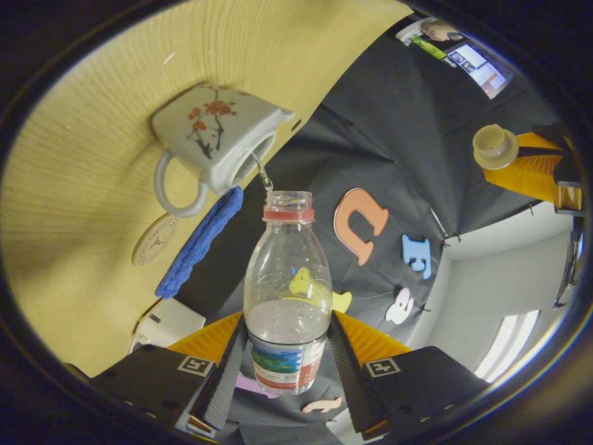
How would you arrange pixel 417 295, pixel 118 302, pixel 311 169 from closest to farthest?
pixel 118 302 → pixel 311 169 → pixel 417 295

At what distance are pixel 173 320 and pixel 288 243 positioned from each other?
0.473m

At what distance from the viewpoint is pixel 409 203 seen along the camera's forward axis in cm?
85.5

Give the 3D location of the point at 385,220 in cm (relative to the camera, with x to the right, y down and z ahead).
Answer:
(39.8, -1.9, 85.0)

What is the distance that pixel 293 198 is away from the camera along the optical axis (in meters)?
0.118

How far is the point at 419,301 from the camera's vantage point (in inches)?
38.75

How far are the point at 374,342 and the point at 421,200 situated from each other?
975 millimetres

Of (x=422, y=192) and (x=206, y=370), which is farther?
(x=422, y=192)

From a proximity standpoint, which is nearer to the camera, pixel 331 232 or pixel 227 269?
pixel 227 269

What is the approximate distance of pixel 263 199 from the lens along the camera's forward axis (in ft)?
2.484

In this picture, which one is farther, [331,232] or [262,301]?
[331,232]

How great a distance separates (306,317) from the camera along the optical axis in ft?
0.344

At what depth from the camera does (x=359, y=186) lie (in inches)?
31.80

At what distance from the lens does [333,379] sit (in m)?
0.611

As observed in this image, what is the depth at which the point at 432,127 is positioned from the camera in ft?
2.453

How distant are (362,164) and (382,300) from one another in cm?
70.4

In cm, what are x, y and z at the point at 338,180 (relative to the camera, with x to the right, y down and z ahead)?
(16.9, -19.1, 78.7)

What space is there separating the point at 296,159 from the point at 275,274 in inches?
28.68

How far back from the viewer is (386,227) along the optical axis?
34.84 inches

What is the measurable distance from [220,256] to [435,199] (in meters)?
1.020

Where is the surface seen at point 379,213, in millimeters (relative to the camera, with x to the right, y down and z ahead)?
(361, -51, 835)

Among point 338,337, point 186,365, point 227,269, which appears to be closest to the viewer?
point 186,365

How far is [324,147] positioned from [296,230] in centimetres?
73.5
